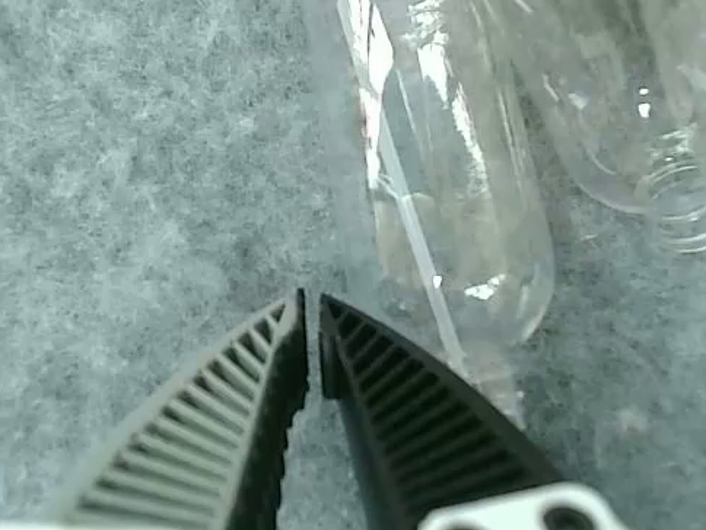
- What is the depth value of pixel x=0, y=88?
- 6.3 inches
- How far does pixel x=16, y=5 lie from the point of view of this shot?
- 6.4 inches
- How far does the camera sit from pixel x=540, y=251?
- 5.7 inches
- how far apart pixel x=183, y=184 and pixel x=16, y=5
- 2.5 inches
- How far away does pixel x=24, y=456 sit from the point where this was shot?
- 5.8 inches
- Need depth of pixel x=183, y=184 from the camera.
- 6.1 inches
